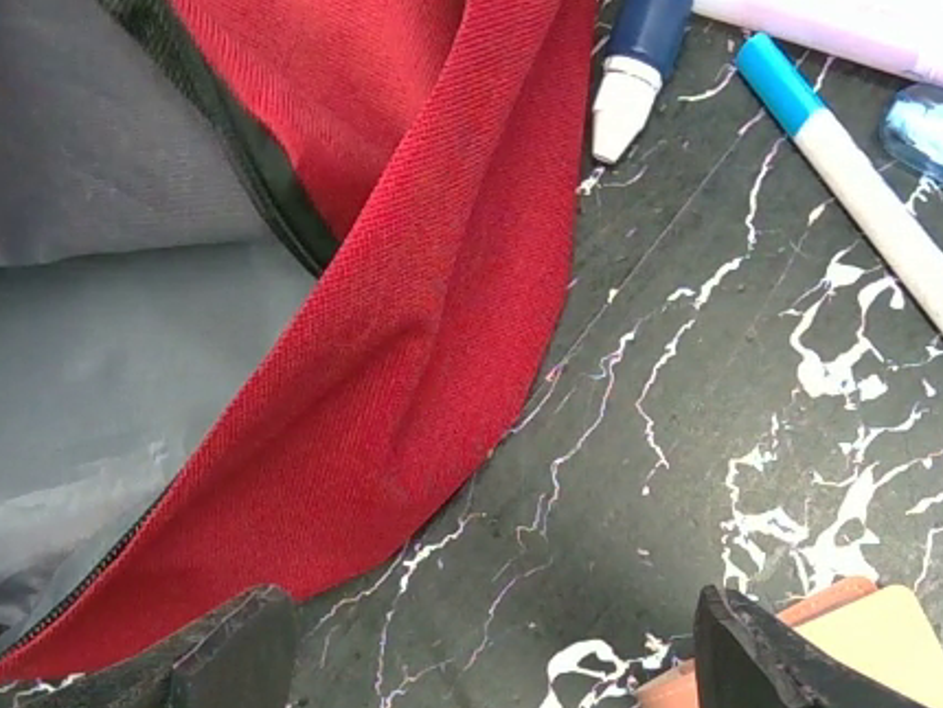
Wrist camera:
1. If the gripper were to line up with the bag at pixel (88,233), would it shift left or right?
The bag at pixel (88,233) is positioned to the gripper's left.
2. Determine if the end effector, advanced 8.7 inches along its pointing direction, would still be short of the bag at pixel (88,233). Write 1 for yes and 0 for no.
0
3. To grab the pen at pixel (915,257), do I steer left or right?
The lateral correction needed for the pen at pixel (915,257) is to the right.
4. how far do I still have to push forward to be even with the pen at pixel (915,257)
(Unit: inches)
Moving straight along its axis, the tool tip reaches the level of the pen at pixel (915,257) after 5.4 inches.
